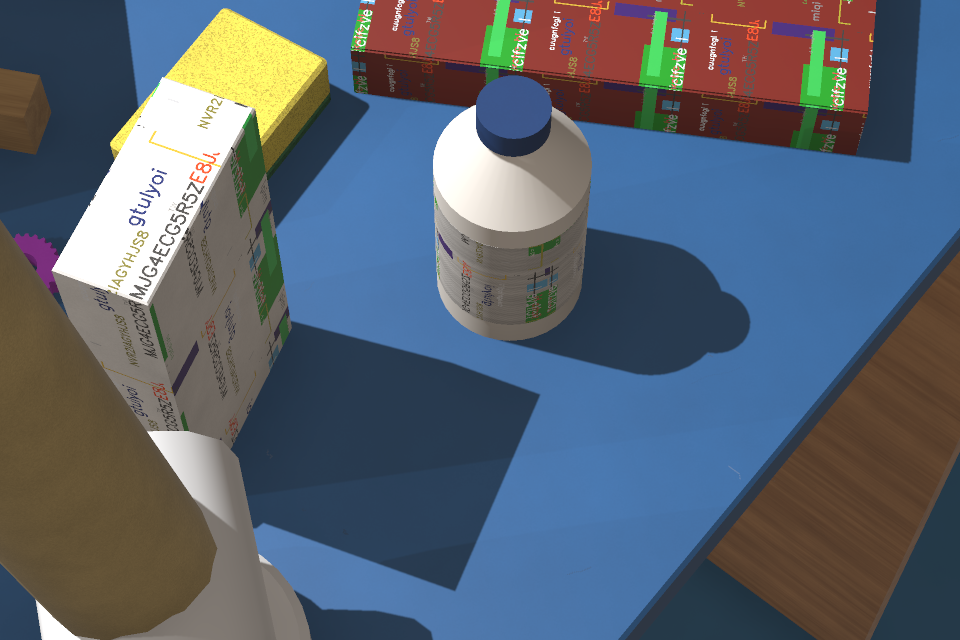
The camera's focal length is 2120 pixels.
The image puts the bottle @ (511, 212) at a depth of 850 mm.
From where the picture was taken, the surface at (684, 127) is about 983 mm away.
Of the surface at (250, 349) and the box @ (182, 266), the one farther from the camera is the surface at (250, 349).
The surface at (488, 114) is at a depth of 831 mm.
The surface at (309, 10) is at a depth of 1022 mm.
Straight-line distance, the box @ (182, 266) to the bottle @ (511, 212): 148 mm.
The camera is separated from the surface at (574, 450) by 911 mm.
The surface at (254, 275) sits 857 mm from the camera.
